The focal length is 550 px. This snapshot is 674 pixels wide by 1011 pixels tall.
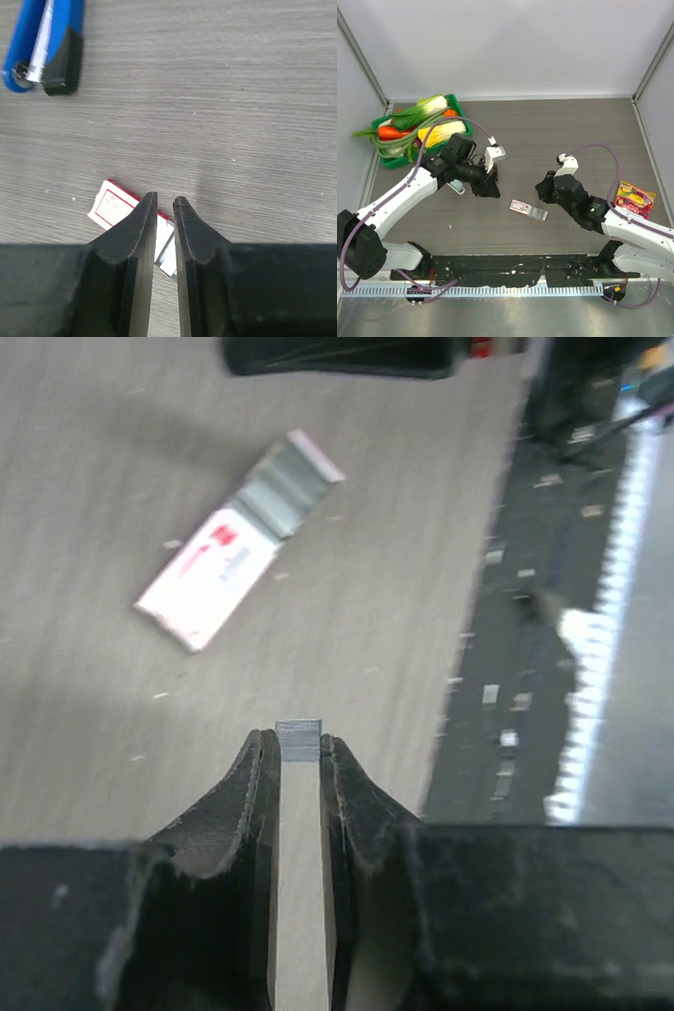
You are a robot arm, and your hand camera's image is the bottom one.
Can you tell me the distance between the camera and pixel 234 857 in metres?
0.066

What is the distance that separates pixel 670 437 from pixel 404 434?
0.249 meters

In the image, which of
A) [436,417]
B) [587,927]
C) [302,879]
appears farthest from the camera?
[436,417]

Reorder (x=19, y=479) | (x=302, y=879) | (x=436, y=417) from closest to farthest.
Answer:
(x=19, y=479)
(x=302, y=879)
(x=436, y=417)

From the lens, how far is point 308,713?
31.9 centimetres

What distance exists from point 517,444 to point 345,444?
0.133 metres

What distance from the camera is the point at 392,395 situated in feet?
1.139

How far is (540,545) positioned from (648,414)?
0.516 feet

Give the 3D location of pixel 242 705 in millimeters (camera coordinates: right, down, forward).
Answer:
(-53, 18, 303)

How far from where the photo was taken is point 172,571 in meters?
0.278

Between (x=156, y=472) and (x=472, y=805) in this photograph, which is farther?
(x=472, y=805)

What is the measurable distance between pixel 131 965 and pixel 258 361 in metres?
0.195

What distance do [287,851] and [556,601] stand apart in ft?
0.804

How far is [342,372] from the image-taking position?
19.0 centimetres

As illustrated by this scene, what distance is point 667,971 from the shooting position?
0.031 metres

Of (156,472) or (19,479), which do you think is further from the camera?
(156,472)

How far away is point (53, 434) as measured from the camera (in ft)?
0.877

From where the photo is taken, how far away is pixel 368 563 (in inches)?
13.29

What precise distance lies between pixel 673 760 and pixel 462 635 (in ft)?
0.720

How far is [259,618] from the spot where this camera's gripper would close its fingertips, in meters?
0.170

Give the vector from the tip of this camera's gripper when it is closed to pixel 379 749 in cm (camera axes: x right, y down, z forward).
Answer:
(3.6, 2.7, 18.9)

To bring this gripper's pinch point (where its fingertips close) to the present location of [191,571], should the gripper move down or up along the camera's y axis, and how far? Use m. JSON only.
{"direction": "up", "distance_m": 0.072}

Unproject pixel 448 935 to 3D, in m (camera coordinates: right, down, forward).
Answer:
(0.007, 0.016, 0.033)

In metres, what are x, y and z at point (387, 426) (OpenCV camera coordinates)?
(0.032, -0.155, 0.346)

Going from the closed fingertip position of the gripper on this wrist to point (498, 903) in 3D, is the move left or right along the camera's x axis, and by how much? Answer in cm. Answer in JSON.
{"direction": "right", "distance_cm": 2.0}

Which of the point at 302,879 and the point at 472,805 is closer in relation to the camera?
the point at 302,879

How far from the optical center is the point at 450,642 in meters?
0.360
